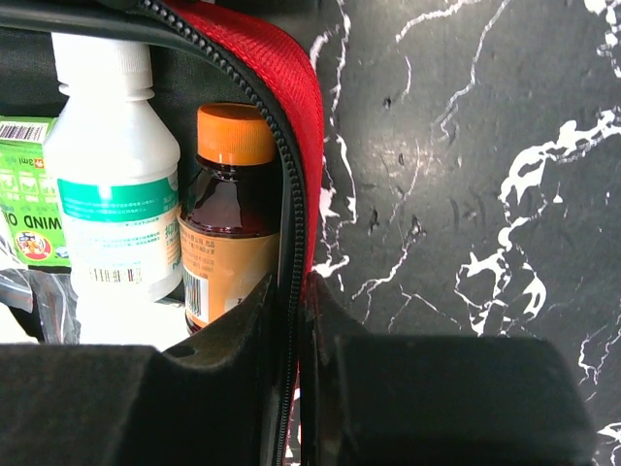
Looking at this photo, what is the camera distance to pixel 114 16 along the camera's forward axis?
0.286ft

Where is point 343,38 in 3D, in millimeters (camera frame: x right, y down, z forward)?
(12, -78, 149)

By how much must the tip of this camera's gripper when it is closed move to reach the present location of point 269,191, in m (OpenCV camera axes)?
(-0.007, -0.033, -0.013)

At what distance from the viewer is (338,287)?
0.692 feet

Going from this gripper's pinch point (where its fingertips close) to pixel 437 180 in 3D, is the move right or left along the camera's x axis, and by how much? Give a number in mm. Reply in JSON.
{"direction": "right", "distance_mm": 66}

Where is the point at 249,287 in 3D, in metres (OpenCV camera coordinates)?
(-0.023, 0.020, 0.146)

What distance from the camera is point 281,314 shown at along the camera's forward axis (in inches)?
4.50

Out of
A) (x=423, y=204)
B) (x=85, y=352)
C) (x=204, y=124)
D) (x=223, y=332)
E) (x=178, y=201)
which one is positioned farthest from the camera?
(x=423, y=204)

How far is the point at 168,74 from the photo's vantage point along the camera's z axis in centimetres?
14.2

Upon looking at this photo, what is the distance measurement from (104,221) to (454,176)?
147mm

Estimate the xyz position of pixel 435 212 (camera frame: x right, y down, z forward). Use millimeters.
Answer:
(60, -12, 185)

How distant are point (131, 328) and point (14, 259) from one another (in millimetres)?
64

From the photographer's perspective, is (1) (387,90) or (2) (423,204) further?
(2) (423,204)

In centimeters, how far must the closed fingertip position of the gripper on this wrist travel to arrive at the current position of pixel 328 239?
5.2

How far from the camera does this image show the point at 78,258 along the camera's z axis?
0.143m

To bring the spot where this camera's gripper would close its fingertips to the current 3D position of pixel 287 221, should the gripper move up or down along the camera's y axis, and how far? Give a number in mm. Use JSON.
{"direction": "up", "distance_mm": 21}

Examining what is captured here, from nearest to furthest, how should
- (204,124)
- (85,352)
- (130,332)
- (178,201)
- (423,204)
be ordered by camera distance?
(85,352)
(204,124)
(178,201)
(423,204)
(130,332)

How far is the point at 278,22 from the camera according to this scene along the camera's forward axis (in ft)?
0.482

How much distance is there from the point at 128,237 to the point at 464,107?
0.473ft

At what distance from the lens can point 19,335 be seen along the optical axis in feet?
0.650

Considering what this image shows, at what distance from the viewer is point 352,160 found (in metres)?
0.174

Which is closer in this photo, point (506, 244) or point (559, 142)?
point (559, 142)

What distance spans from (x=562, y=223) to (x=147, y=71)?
194mm

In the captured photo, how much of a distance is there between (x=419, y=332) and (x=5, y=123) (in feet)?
0.734

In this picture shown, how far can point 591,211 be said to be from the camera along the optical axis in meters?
0.181

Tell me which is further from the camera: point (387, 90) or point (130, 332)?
point (130, 332)
